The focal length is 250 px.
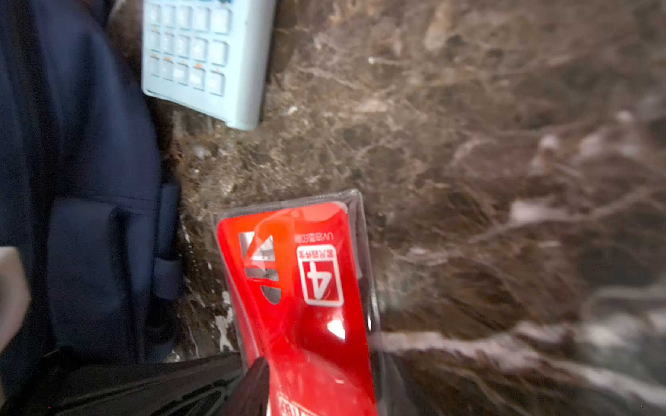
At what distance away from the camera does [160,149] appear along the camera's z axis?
0.164 metres

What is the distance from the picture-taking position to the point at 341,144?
96 millimetres

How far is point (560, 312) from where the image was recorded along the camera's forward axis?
0.230ft

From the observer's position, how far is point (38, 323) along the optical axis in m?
0.132

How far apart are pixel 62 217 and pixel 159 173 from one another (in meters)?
0.051

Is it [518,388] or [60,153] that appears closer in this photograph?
[518,388]

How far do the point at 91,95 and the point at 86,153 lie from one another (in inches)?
1.22

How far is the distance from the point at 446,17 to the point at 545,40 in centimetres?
2.6

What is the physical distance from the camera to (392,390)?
0.085 meters

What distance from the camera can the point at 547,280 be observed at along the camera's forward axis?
7.1 cm

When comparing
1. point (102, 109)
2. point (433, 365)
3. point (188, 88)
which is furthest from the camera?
point (102, 109)

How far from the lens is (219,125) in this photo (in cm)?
13.1

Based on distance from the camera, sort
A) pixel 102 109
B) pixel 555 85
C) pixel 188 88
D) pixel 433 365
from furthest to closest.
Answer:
1. pixel 102 109
2. pixel 188 88
3. pixel 433 365
4. pixel 555 85

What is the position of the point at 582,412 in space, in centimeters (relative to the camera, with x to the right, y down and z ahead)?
(6.9, 5.3, 7.1)

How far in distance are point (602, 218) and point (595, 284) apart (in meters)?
0.016

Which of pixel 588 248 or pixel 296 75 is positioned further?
pixel 296 75

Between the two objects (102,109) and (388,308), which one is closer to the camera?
(388,308)

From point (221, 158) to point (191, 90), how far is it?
1.29 inches

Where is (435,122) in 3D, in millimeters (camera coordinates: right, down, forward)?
(32, -25, 79)

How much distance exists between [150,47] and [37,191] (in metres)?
0.092

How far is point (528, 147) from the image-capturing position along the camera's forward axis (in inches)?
2.71

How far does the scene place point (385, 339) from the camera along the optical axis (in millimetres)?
99

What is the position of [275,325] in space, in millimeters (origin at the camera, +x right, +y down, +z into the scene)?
(-26, 50, 112)
